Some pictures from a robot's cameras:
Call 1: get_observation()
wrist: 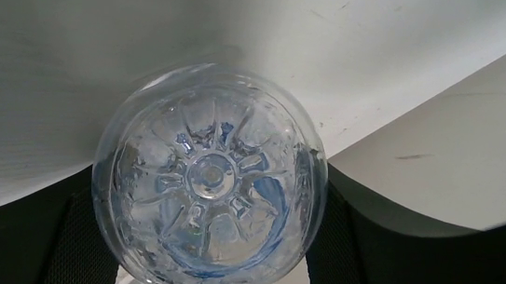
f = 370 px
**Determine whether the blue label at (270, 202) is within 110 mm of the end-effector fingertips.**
yes

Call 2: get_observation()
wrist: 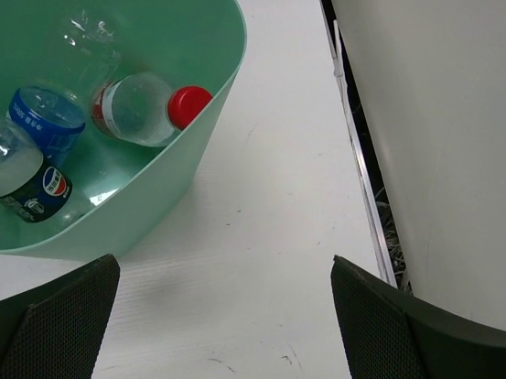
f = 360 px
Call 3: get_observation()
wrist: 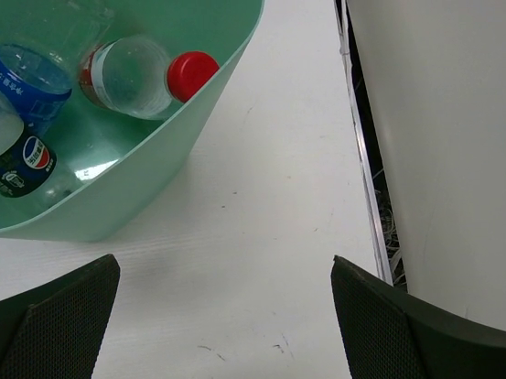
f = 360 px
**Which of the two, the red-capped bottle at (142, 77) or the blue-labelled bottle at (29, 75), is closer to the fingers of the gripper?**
the red-capped bottle

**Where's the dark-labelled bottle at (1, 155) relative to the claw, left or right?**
left

